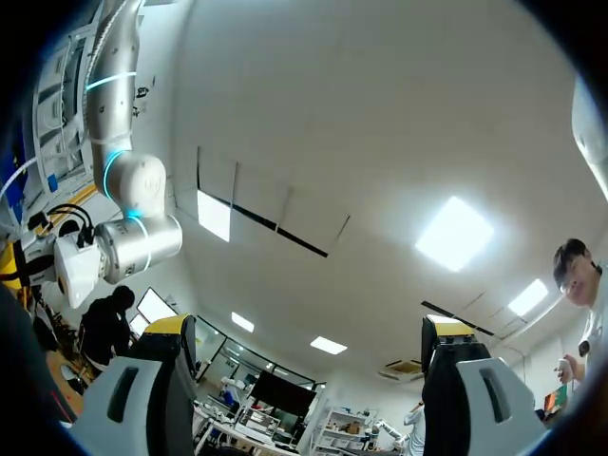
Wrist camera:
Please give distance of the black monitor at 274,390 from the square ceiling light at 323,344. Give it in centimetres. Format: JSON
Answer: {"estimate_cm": 196.2}
